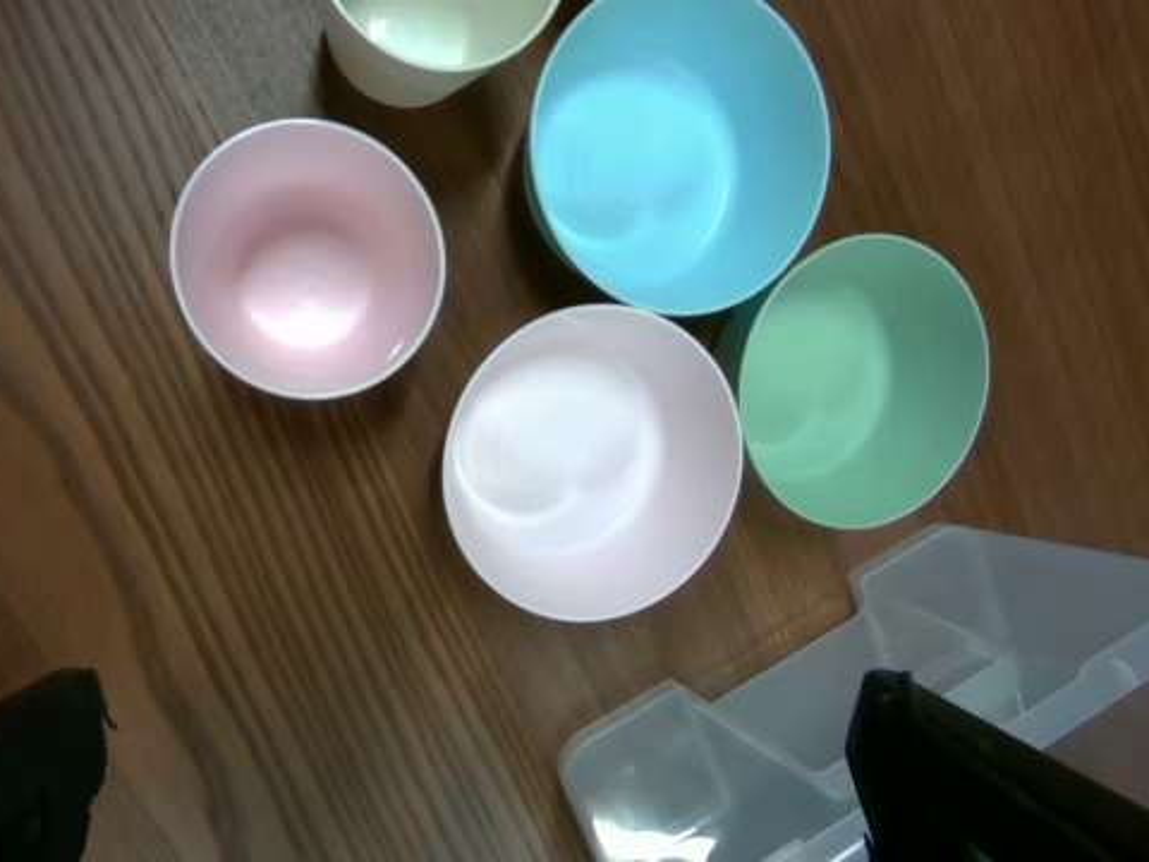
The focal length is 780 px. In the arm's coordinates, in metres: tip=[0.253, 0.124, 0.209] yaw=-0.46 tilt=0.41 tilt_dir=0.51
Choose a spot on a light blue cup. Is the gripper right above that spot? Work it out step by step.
Light blue cup: pixel (681, 135)
Spot straight below the gripper: (346, 450)
Offset right in the image ≈ 0.139 m
Offset up in the image ≈ 0.130 m
Image right, in the arm's axes = (cos(yaw), sin(yaw)) = (cos(-0.46), sin(-0.46)) = (0.896, -0.444)
Image up, in the arm's axes = (-sin(yaw), cos(yaw)) = (0.444, 0.896)
Move = offset right × image right + offset up × image up = 0.139 × (0.896, -0.444) + 0.130 × (0.444, 0.896) = (0.182, 0.055) m
Goal = tip + move = (0.253, 0.124) + (0.182, 0.055) = (0.435, 0.179) m
Length of the move = √(0.182² + 0.055²) = 0.190 m
Lined up (within 0.02 m)? 0.190 ≥ 0.02, so no
